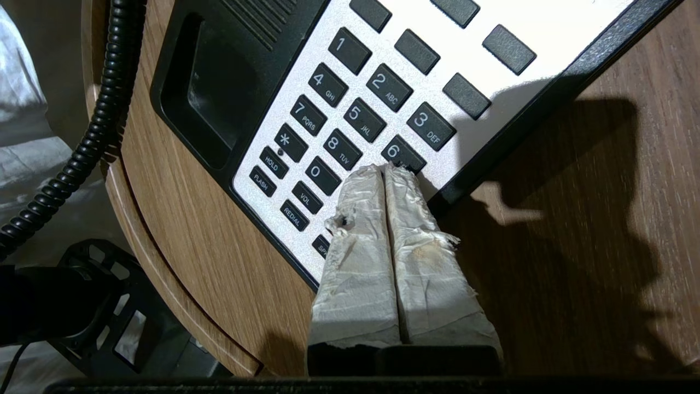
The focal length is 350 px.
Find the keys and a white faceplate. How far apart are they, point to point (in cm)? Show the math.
Keys: at (350, 117), depth ~ 13.1 cm
White faceplate: at (552, 24), depth ~ 9.7 cm
Difference across the image ~ 5.9 cm
Depth difference = 13.1 - 9.7 = 3.4 cm
Distance = sqrt(difference across the image**2 + depth difference**2) = sqrt(5.9**2 + 3.4**2) = 6.8 cm
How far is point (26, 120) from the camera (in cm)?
37.7
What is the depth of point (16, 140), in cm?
39.2
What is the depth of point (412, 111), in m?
0.12
